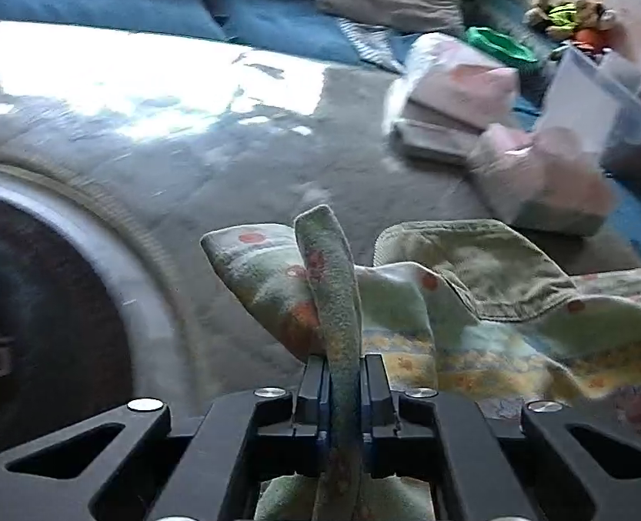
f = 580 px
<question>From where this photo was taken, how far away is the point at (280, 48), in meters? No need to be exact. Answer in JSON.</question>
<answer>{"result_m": 1.43}</answer>
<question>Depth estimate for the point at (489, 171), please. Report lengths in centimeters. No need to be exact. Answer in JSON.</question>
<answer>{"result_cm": 49}</answer>
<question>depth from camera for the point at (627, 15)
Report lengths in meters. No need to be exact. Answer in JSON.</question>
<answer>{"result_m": 1.75}</answer>
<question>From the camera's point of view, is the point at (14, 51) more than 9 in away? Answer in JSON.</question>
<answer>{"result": true}</answer>
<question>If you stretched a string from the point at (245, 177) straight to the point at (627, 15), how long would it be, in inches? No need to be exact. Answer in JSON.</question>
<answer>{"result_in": 78}</answer>
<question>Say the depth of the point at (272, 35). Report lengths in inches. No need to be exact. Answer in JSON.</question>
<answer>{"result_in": 58}</answer>
